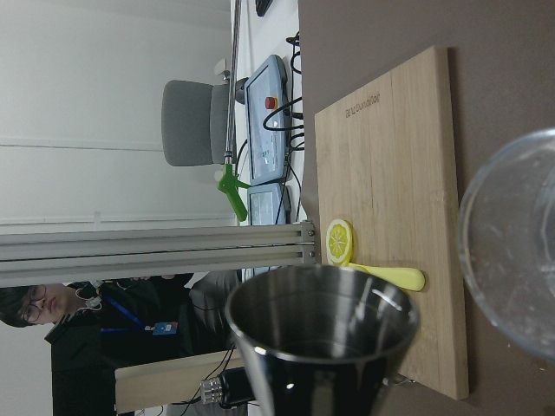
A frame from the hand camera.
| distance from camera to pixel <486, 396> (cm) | 35 |
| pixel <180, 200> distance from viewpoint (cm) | 250 |
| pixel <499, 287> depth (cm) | 13 |
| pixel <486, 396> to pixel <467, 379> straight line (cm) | 2 |
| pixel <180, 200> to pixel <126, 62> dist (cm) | 89 |
